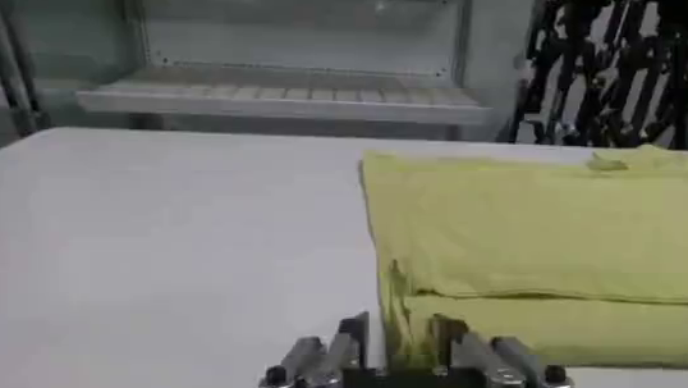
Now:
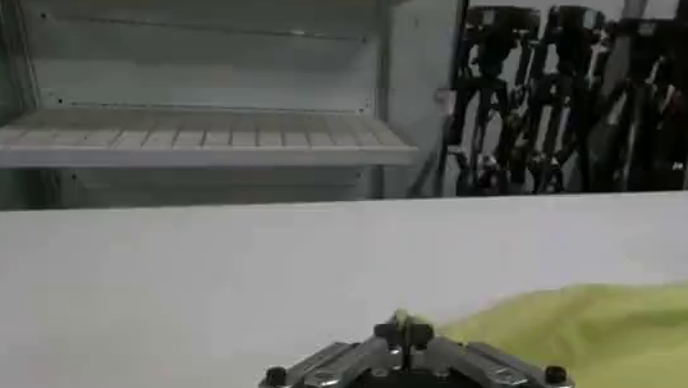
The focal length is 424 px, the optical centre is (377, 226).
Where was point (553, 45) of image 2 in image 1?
[653, 3]
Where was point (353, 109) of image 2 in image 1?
[430, 73]
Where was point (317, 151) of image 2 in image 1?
[391, 108]
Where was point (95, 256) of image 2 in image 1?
[189, 164]
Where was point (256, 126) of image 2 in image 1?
[335, 85]
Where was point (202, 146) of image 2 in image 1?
[285, 99]
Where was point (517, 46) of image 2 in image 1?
[609, 4]
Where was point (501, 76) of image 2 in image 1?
[590, 37]
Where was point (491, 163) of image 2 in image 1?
[571, 131]
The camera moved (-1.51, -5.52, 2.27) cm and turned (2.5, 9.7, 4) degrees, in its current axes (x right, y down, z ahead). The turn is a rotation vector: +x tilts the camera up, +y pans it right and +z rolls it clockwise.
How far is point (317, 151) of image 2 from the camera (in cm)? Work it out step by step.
Match in image 1: (391, 108)
Lens distortion: small
With the camera's turn undone = (391, 108) rotated by (-2.5, -9.7, -4) degrees = (311, 128)
Parallax in y = 128 - 151 = -23 px
Pixels from centre = 128 - 226 = -98 px
Depth = (focal length · move down - pixels from centre · move ahead) / parallax = (424 · (-5.52) - (-98) · 2.27) / (-23) = (-2340.48 - (-222.46)) / (-23) = -2118.02 / (-23) = 92.1 cm
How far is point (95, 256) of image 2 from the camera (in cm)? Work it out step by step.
Match in image 1: (189, 164)
Lens distortion: small
With the camera's turn undone = (189, 164) rotated by (-2.5, -9.7, -4) degrees = (93, 195)
Parallax in y = 195 - 256 = -61 px
Pixels from centre = 195 - 226 = -31 px
Depth = (focal length · move down - pixels from centre · move ahead) / parallax = (424 · (-5.52) - (-31) · 2.27) / (-61) = (-2340.48 - (-70.37)) / (-61) = -2270.11 / (-61) = 37.2 cm
